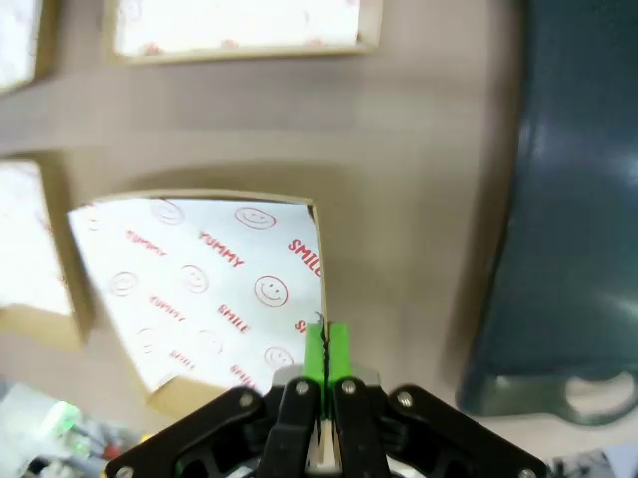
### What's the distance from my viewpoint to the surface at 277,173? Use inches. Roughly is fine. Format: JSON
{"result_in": 7}

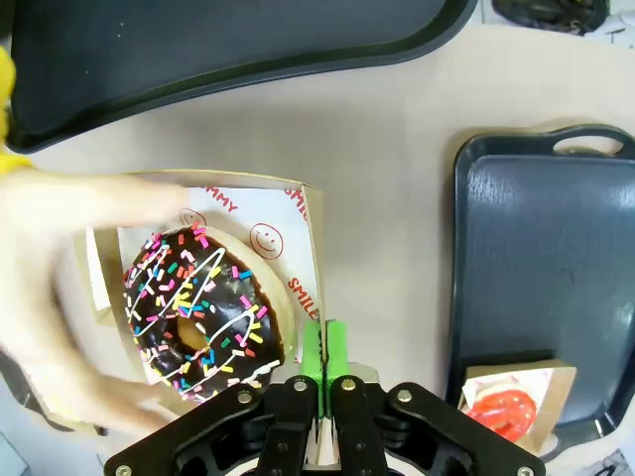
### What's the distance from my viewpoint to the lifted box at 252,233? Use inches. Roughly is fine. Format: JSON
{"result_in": 6}

